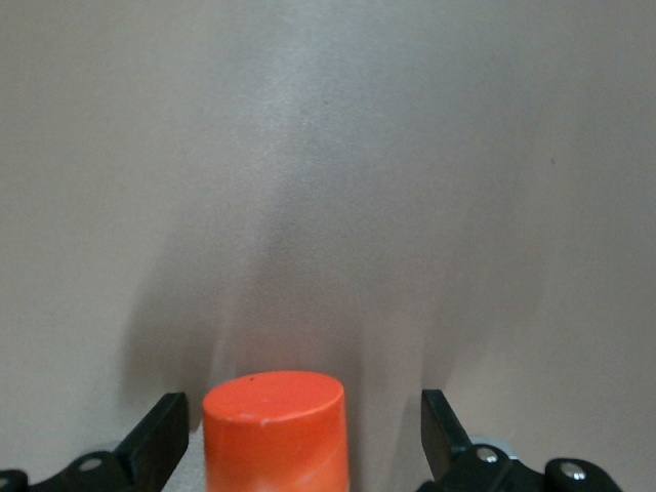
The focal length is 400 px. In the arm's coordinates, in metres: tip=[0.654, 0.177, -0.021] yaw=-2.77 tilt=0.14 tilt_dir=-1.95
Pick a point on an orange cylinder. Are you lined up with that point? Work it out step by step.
Orange cylinder: pixel (275, 432)
Where the gripper would land: (306, 400)
Offset right in the image ~ -0.010 m
Offset up in the image ~ 0.009 m, after correcting for the viewing angle (in raw pixels, the point is below the landing spot)
Image right, in the arm's axes = (cos(yaw), sin(yaw)) = (cos(-2.77), sin(-2.77)) = (-0.932, -0.363)
Image up, in the arm's axes = (-sin(yaw), cos(yaw)) = (0.363, -0.932)
Move = offset right * image right + offset up * image up = -0.010 * (-0.932, -0.363) + 0.009 * (0.363, -0.932) = (0.013, -0.005) m
Goal = tip + move = (0.654, 0.177) + (0.013, -0.005) = (0.667, 0.172) m
Distance to move = sqrt(0.013**2 + (-0.005)**2) = 0.014 m
Lined up (within 0.02 m)? 0.014 < 0.02, so yes
